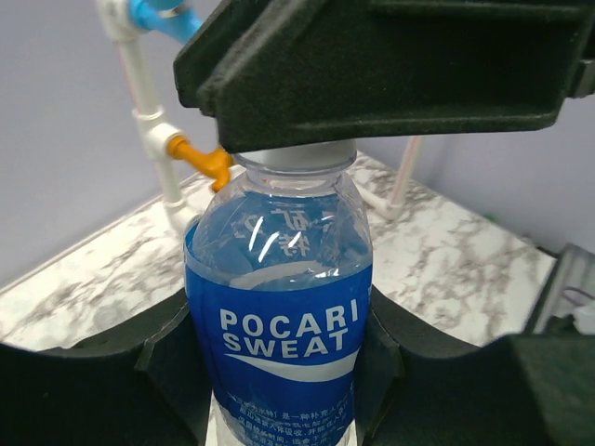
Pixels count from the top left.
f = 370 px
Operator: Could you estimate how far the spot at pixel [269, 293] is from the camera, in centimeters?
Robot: around 8 centimeters
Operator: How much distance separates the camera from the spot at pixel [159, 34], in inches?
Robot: around 24 inches
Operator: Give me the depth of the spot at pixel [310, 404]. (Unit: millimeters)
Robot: around 101 millimeters
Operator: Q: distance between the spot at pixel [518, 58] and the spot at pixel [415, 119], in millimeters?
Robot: around 26 millimeters
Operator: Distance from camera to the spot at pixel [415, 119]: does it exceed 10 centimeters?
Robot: no
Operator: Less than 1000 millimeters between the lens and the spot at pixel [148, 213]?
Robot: yes
